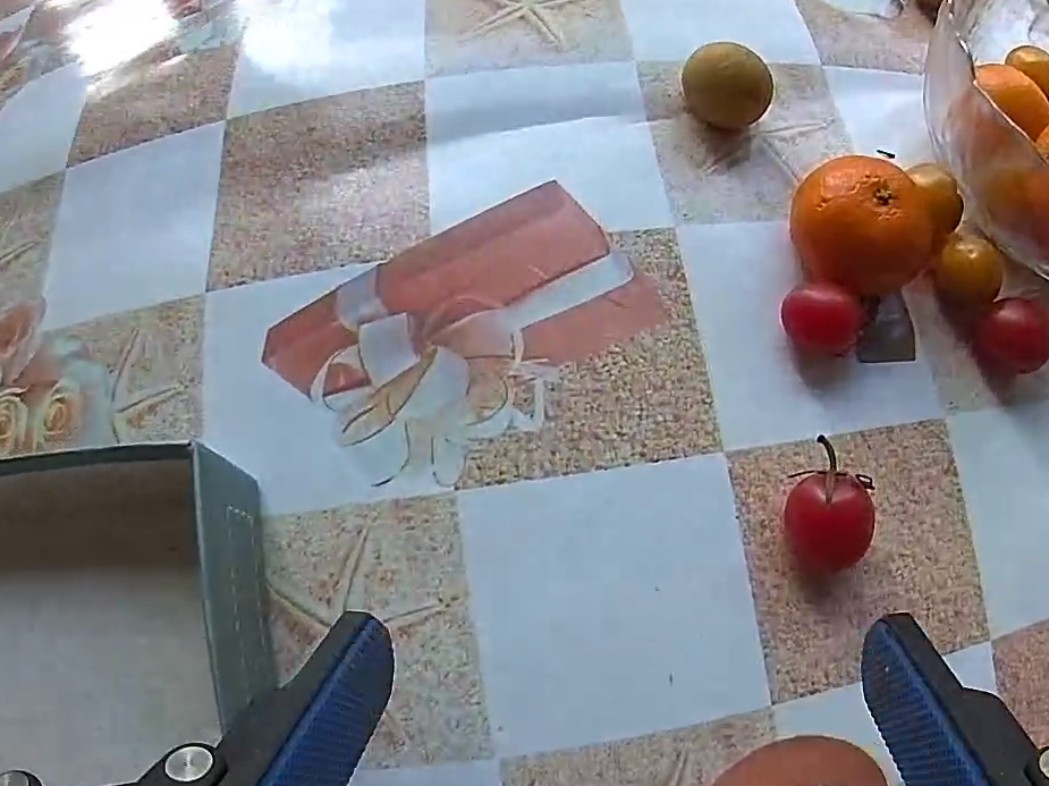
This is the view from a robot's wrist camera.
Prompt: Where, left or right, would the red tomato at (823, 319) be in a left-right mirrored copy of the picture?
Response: Left

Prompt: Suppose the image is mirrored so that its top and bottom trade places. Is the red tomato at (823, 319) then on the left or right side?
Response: Right

